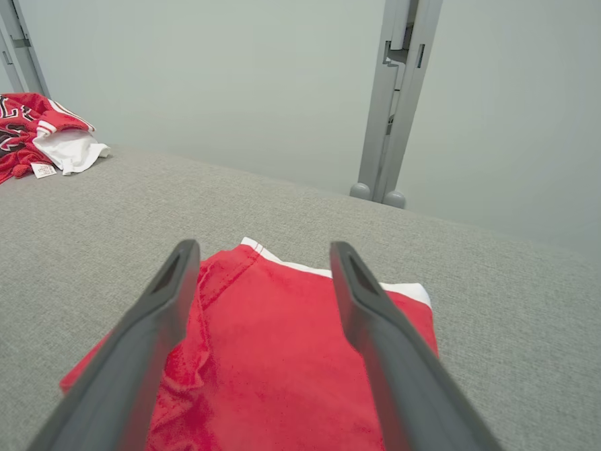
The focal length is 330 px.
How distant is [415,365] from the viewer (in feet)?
0.225

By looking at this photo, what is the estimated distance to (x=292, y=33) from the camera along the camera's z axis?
59.7 centimetres

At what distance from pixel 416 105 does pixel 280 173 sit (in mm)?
308

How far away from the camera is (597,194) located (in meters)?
0.564

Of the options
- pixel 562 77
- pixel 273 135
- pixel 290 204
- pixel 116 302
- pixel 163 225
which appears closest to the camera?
pixel 116 302

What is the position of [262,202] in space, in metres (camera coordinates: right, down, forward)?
(-0.044, -0.026, 0.380)

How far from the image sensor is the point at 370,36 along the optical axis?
1.837 feet

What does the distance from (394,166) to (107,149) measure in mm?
511

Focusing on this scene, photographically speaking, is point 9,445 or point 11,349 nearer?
point 9,445

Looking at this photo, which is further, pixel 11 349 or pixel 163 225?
pixel 163 225

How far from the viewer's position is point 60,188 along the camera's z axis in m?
0.389

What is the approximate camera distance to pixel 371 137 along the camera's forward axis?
0.651 meters

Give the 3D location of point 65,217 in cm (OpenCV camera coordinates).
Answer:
(-25.9, -0.8, 33.2)

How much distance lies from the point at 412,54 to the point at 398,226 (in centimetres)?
34.7

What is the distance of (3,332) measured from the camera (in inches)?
8.58

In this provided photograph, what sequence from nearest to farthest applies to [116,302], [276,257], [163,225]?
[116,302]
[276,257]
[163,225]

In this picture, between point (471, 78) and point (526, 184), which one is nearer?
point (471, 78)

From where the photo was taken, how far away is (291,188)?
0.433 meters

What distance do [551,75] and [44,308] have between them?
680 millimetres

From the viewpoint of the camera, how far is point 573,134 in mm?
535

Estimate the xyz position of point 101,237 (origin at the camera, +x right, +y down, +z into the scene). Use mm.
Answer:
(-199, 13, 307)

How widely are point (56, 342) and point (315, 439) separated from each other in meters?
0.191

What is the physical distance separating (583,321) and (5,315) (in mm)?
445
